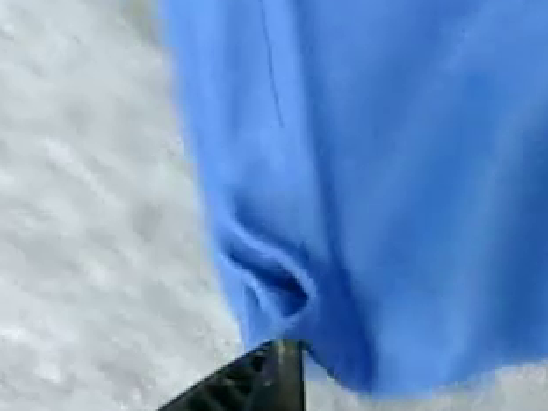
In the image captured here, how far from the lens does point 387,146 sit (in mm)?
161

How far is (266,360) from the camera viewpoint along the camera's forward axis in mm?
125

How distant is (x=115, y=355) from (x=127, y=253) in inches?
0.98

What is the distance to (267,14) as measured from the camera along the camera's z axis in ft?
0.511

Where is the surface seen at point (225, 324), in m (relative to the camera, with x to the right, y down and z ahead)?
(-0.011, 0.027, 0.181)

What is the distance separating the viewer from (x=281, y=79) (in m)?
0.158

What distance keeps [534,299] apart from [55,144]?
10.7 cm

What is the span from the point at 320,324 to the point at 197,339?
0.113ft

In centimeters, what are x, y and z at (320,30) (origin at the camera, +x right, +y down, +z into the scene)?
(0.9, -3.4, 15.6)

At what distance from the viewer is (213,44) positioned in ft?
0.525

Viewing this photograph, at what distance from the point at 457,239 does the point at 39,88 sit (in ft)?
0.304

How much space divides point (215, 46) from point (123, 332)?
0.069 metres

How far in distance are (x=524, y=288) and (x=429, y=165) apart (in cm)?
3.3

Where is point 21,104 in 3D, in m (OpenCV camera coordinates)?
(-0.053, -0.021, 0.174)

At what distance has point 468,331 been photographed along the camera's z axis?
0.540 feet

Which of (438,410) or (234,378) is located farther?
(438,410)

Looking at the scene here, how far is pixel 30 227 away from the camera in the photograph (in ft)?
0.591

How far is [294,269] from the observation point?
6.35 inches

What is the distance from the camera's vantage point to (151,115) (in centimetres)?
17.2
